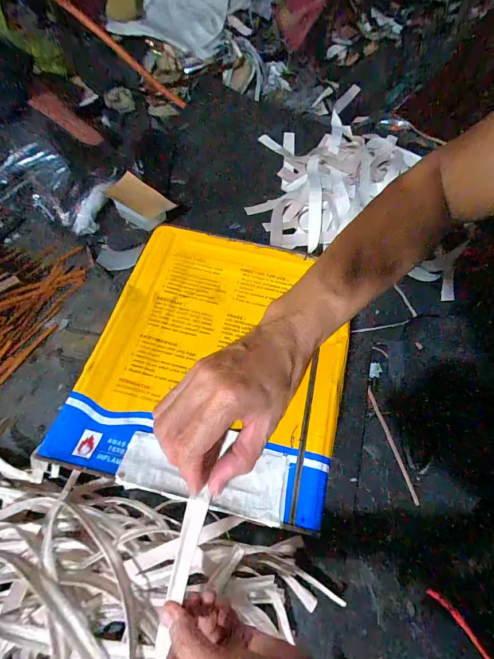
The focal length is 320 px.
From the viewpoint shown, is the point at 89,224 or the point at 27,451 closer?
the point at 27,451

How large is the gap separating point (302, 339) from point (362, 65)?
1.188 meters

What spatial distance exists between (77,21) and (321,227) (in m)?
0.830

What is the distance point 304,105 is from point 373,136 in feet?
1.123

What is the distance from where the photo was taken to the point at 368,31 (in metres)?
1.022

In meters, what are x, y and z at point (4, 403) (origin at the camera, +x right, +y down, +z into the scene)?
(-0.398, 0.122, 0.544)

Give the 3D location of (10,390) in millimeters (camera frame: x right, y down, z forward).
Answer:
(-400, 103, 558)

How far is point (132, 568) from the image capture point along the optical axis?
341 millimetres

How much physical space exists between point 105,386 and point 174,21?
1274 mm

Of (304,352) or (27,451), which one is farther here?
(27,451)

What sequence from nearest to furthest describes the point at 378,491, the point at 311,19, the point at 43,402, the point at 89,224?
the point at 378,491 < the point at 43,402 < the point at 89,224 < the point at 311,19

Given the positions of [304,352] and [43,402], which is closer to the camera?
[304,352]

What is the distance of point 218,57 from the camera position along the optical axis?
3.122 feet

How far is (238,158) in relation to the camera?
2.654 ft

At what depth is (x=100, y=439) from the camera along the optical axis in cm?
26.4

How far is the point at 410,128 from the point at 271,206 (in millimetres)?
458

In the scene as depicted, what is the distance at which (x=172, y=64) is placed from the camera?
96.4cm

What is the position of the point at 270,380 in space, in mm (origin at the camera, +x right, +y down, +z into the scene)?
(17, 37, 232)

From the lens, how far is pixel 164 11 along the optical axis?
39.65 inches

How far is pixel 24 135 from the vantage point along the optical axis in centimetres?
67.5

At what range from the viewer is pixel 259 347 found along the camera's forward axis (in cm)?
24.3

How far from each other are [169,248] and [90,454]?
0.695 feet

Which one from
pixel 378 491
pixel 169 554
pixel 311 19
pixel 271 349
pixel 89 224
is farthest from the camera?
pixel 311 19
